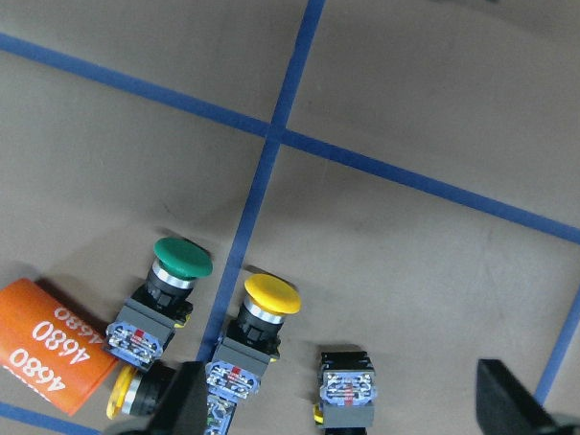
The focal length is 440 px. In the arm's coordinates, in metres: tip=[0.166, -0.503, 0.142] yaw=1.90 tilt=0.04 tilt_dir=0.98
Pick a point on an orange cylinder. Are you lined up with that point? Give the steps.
Orange cylinder: at (52, 351)
Spot straight below the gripper: (322, 262)
Error right in the image: about -0.162 m
Error up in the image: about -0.040 m
Image right, in the arm's axes = (cos(yaw), sin(yaw)) = (cos(1.90), sin(1.90)) = (-0.323, 0.946)
Image up, in the arm's axes = (-sin(yaw), cos(yaw)) = (-0.946, -0.323)
Move = error right * image right + error up * image up = -0.162 * (-0.323, 0.946) + (-0.040) * (-0.946, -0.323) = (0.090, -0.140) m
Goal = tip + move = (0.166, -0.503) + (0.090, -0.140) = (0.256, -0.643) m
Length of the move = sqrt(0.090^2 + (-0.140)^2) = 0.166 m
Lined up (within 0.02 m)? 0.166 >= 0.02, so no
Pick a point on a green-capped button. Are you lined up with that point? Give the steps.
Green-capped button: at (184, 260)
Spot straight below the gripper: (322, 262)
Error right in the image: about -0.084 m
Error up in the image: about 0.011 m
Image right, in the arm's axes = (cos(yaw), sin(yaw)) = (cos(1.90), sin(1.90)) = (-0.323, 0.946)
Image up, in the arm's axes = (-sin(yaw), cos(yaw)) = (-0.946, -0.323)
Move = error right * image right + error up * image up = -0.084 * (-0.323, 0.946) + 0.011 * (-0.946, -0.323) = (0.017, -0.083) m
Goal = tip + move = (0.166, -0.503) + (0.017, -0.083) = (0.183, -0.586) m
Length of the move = sqrt(0.017^2 + (-0.083)^2) = 0.085 m
Lined up (within 0.02 m)? 0.085 >= 0.02, so no
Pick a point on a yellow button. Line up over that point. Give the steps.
Yellow button: at (269, 291)
Spot straight below the gripper: (322, 262)
Error right in the image: about -0.033 m
Error up in the image: about -0.011 m
Image right, in the arm's axes = (cos(yaw), sin(yaw)) = (cos(1.90), sin(1.90)) = (-0.323, 0.946)
Image up, in the arm's axes = (-sin(yaw), cos(yaw)) = (-0.946, -0.323)
Move = error right * image right + error up * image up = -0.033 * (-0.323, 0.946) + (-0.011) * (-0.946, -0.323) = (0.021, -0.028) m
Goal = tip + move = (0.166, -0.503) + (0.021, -0.028) = (0.187, -0.531) m
Length of the move = sqrt(0.021^2 + (-0.028)^2) = 0.035 m
Lined up to begin with (within 0.02 m)? 0.035 >= 0.02, so no
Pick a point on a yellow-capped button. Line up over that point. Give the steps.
Yellow-capped button: at (128, 372)
Spot straight below the gripper: (322, 262)
Error right in the image: about -0.122 m
Error up in the image: about -0.061 m
Image right, in the arm's axes = (cos(yaw), sin(yaw)) = (cos(1.90), sin(1.90)) = (-0.323, 0.946)
Image up, in the arm's axes = (-sin(yaw), cos(yaw)) = (-0.946, -0.323)
Move = error right * image right + error up * image up = -0.122 * (-0.323, 0.946) + (-0.061) * (-0.946, -0.323) = (0.097, -0.096) m
Goal = tip + move = (0.166, -0.503) + (0.097, -0.096) = (0.263, -0.599) m
Length of the move = sqrt(0.097^2 + (-0.096)^2) = 0.136 m
Lined up to begin with (within 0.02 m)? 0.136 >= 0.02, so no
